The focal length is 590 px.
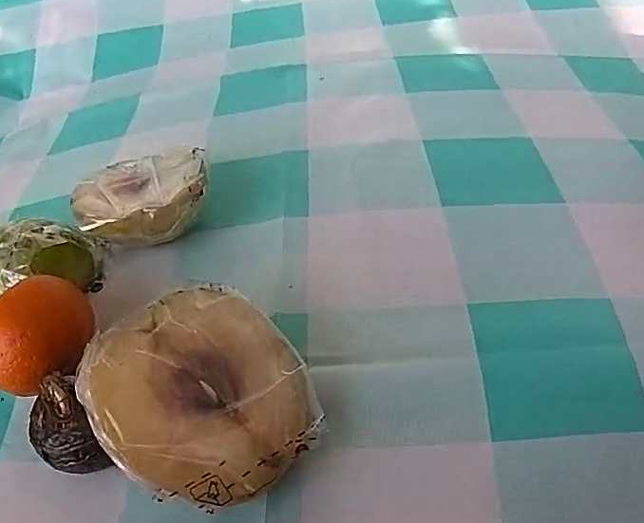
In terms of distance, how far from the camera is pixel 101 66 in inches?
17.16

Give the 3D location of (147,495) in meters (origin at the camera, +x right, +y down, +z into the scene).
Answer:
(-0.053, 0.071, 0.162)

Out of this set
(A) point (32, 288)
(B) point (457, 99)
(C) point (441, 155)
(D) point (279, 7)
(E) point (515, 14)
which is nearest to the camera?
(A) point (32, 288)

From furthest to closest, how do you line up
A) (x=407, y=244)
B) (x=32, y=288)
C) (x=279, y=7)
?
(x=279, y=7)
(x=407, y=244)
(x=32, y=288)

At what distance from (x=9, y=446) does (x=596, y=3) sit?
0.471 meters

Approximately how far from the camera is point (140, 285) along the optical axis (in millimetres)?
234

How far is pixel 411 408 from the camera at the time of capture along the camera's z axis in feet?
0.572

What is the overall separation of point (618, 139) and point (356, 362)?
0.201 meters

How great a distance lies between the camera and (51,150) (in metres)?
0.353

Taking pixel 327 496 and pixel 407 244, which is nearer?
pixel 327 496

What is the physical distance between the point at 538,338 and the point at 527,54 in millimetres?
246

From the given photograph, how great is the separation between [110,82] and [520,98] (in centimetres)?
29.2

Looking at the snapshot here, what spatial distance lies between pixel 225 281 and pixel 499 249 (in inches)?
4.24

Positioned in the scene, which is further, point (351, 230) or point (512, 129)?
point (512, 129)

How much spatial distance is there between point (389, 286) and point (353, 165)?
8.3cm

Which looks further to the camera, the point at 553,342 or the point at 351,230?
the point at 351,230

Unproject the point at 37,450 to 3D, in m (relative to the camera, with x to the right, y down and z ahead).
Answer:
(-0.090, 0.058, 0.163)

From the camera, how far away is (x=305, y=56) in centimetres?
38.7

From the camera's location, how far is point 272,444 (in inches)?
5.81

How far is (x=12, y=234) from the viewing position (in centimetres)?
21.6

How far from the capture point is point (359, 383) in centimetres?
18.3

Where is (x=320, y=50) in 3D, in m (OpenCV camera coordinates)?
(0.003, -0.148, 0.390)

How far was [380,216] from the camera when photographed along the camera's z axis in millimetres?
246
